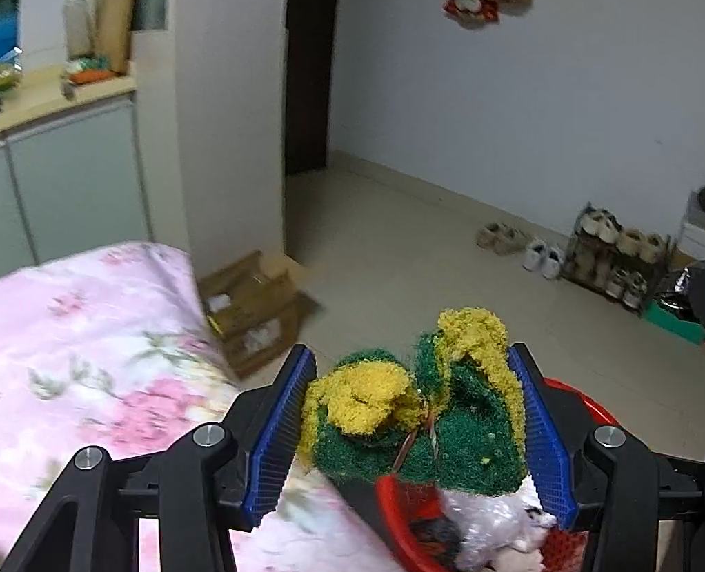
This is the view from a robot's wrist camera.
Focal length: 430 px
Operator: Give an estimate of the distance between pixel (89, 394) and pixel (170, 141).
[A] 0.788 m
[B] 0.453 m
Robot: A
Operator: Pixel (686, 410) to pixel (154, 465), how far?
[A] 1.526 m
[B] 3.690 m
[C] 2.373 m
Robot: A
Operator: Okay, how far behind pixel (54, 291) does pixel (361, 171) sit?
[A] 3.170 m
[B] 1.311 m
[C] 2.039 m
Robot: C
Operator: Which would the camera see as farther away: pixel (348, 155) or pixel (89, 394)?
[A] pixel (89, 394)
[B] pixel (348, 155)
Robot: B
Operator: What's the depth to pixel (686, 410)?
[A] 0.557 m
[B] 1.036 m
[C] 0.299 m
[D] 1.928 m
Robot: B
